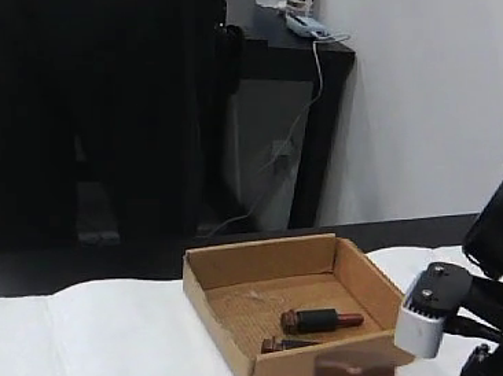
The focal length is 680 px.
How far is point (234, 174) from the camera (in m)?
1.942
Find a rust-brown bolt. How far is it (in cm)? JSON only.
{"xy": [297, 323], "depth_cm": 55.8}
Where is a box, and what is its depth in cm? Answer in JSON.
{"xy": [239, 286], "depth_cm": 61.6}
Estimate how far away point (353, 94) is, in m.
1.456
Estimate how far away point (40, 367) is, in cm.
48.4
